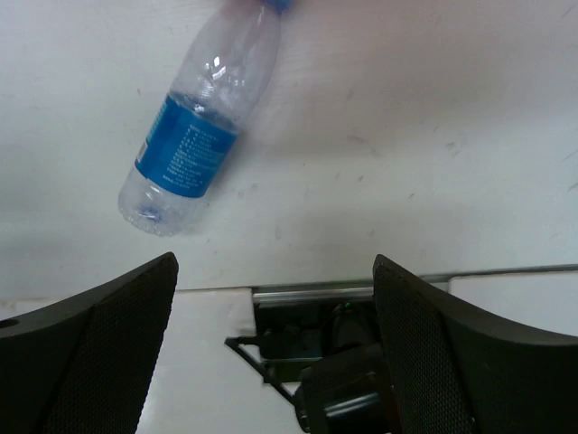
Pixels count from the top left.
### Current distance from fingertips to the blue-capped bottle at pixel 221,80?
Options: 17.1 cm | 11.8 cm
17.1 cm

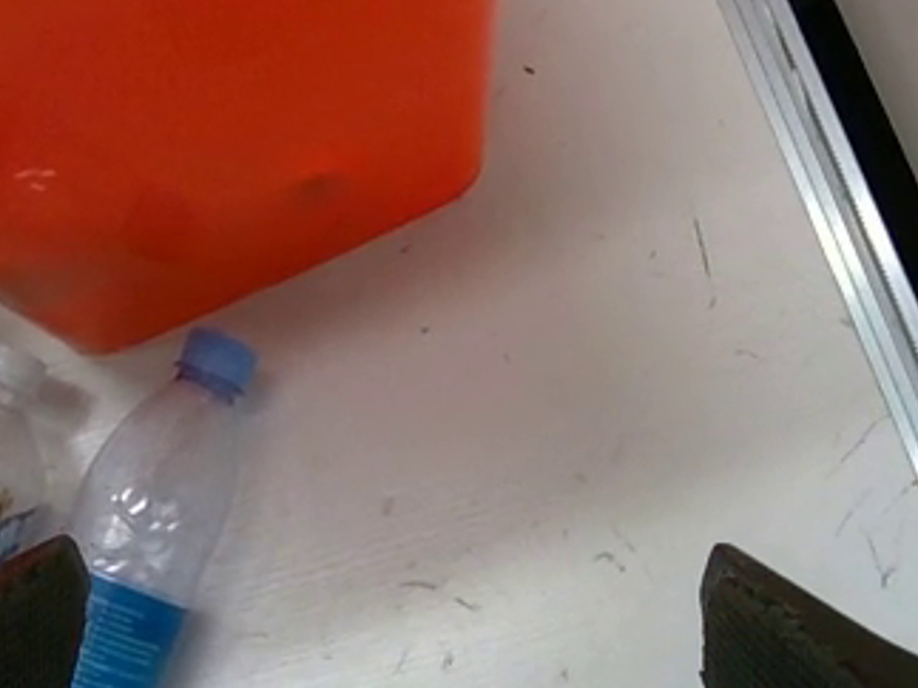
### Current distance from fingertips to the blue-capped bottle at pixel 154,501?
Options: 34.7 cm | 229.2 cm | 65.1 cm | 122.1 cm
34.7 cm

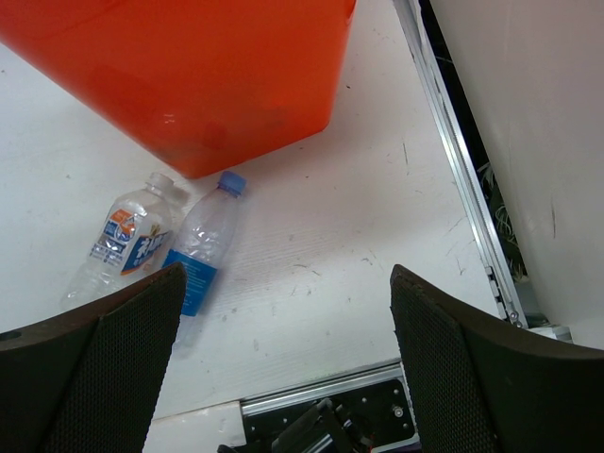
### Current distance from fingertips to the blue-capped bottle at pixel 204,238?
Options: 31.9 cm | 76.7 cm | 49.4 cm
31.9 cm

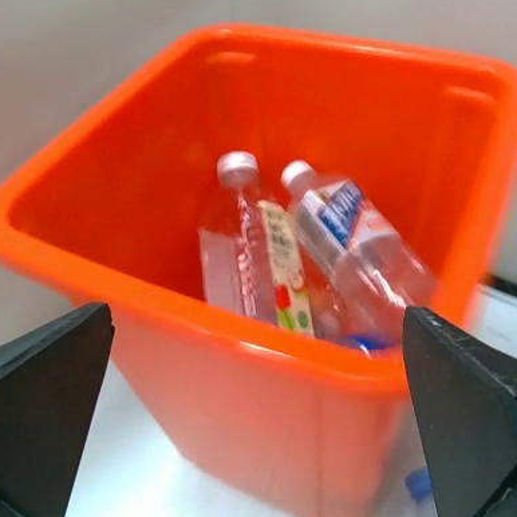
### Current distance from fingertips to the bottle at pixel 355,247?
Options: 29.4 cm | 64.2 cm | 95.0 cm | 43.4 cm
29.4 cm

